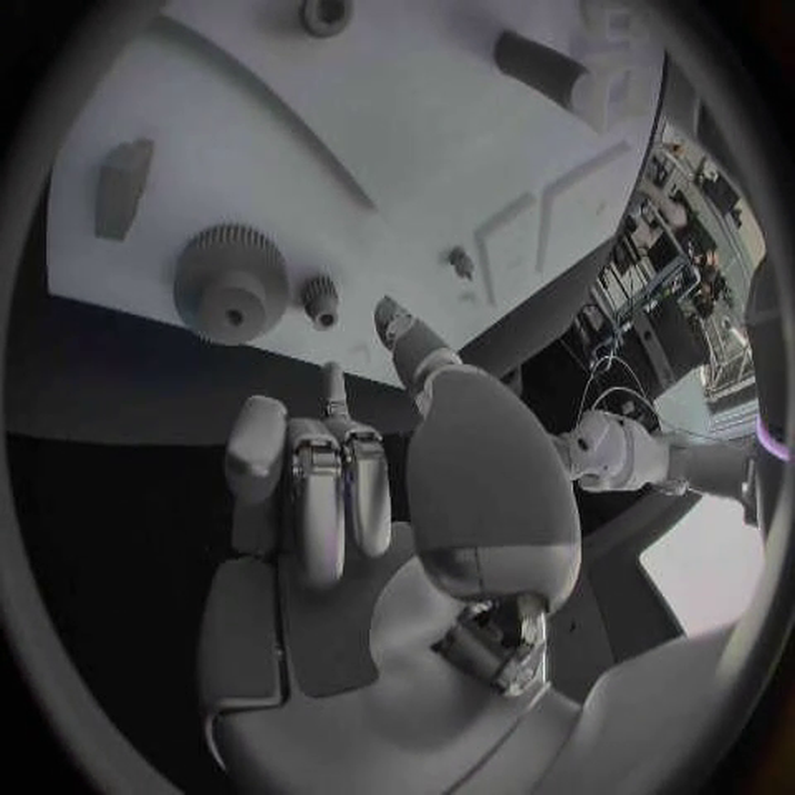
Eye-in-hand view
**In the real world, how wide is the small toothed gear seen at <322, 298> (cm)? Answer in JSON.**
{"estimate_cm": 2.0}

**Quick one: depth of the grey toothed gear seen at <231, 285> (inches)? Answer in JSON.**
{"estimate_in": 3.0}

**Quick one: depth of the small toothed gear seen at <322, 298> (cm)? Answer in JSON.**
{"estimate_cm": 11.8}

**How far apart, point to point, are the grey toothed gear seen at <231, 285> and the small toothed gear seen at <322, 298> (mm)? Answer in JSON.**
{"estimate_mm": 51}

